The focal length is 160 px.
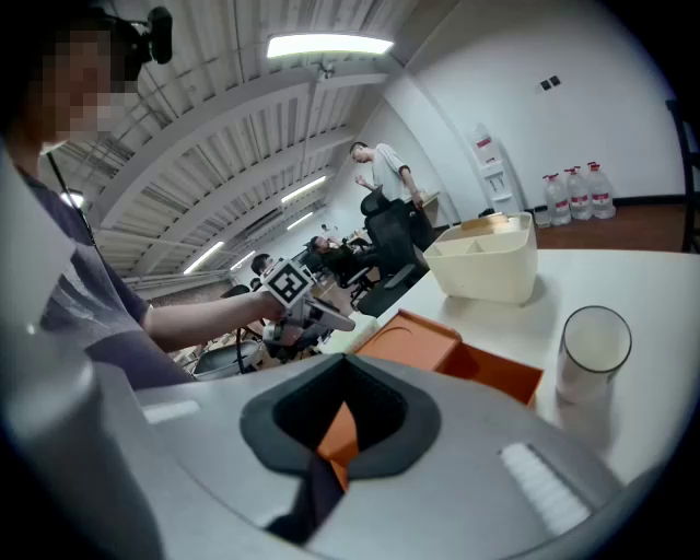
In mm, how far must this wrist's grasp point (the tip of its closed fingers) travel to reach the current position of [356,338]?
223

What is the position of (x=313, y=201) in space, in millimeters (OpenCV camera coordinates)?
(-1017, -2096, 4337)

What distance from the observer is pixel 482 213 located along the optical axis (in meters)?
1.624

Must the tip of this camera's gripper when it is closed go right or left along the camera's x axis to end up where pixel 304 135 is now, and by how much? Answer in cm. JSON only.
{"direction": "left", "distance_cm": 79.4}

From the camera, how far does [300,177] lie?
3683mm

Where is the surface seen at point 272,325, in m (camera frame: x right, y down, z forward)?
(-0.147, 0.093, 0.293)

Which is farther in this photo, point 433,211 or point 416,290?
point 433,211

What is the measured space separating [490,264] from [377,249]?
1246 millimetres

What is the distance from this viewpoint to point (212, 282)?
415.1 cm

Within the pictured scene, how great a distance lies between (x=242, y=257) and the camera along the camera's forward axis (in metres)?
4.230

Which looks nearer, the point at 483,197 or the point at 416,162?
the point at 483,197

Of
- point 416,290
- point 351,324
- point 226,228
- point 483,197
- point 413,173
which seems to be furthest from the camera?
point 226,228

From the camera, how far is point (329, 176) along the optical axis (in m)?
3.998

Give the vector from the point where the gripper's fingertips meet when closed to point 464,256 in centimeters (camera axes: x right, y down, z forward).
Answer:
(20.5, -8.8, 14.5)

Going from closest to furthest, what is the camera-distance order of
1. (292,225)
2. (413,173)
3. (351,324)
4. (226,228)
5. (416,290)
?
1. (351,324)
2. (416,290)
3. (413,173)
4. (226,228)
5. (292,225)

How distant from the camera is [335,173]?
3916 millimetres

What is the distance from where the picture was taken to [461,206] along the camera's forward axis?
195.7 centimetres

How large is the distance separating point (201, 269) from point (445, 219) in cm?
597.5

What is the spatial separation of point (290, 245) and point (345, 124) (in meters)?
3.264

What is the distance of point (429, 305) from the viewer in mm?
392

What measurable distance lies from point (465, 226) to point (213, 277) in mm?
5778

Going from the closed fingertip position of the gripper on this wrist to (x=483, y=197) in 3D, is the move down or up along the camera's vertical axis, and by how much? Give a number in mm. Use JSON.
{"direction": "up", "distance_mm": 1039}

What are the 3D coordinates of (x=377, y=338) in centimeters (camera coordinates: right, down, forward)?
(5.3, 11.7, 29.9)

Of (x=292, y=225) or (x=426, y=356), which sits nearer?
(x=426, y=356)

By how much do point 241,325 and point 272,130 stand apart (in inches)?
114.39

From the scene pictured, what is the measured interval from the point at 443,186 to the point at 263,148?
2903 millimetres

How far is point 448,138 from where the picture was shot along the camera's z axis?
4.910 feet
